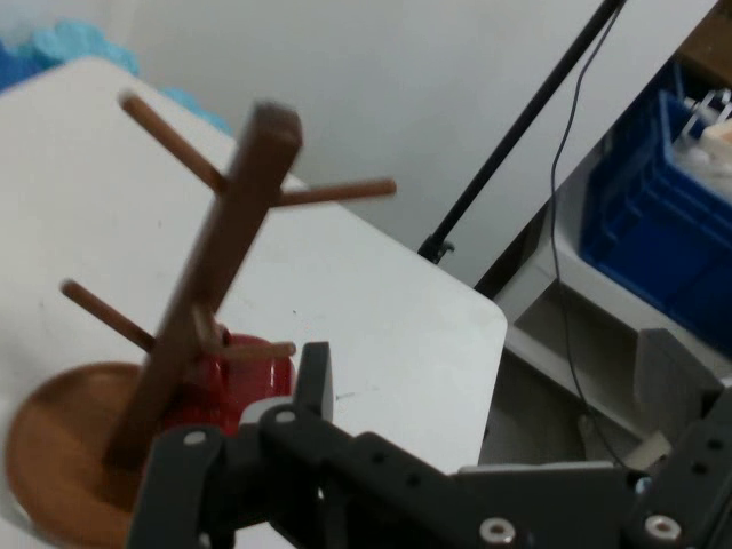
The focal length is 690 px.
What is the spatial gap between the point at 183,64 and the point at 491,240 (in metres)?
0.620

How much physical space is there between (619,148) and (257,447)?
1.540 metres

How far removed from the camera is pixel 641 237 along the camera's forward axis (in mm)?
1269

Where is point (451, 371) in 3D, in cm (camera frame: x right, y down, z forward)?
(9.2, 10.7, 75.7)

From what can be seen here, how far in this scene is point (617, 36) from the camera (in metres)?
0.994

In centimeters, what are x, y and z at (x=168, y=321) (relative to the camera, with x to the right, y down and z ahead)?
(-10.8, 2.6, 37.9)

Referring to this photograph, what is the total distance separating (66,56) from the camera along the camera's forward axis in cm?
82.2

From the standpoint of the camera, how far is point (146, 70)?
3.858 feet

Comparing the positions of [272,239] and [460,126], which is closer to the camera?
[272,239]

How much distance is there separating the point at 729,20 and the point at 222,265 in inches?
71.51

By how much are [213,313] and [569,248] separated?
3.516ft

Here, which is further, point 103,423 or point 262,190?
point 103,423

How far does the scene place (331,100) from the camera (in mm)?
1149

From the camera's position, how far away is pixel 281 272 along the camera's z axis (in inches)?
28.67

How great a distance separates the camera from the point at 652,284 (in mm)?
1321

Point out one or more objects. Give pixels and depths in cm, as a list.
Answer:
- tree [199,287]: 35.1 cm
- red mug [233,384]: 43.6 cm

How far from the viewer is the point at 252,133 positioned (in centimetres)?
28.9

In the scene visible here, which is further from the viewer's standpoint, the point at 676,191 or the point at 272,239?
the point at 676,191
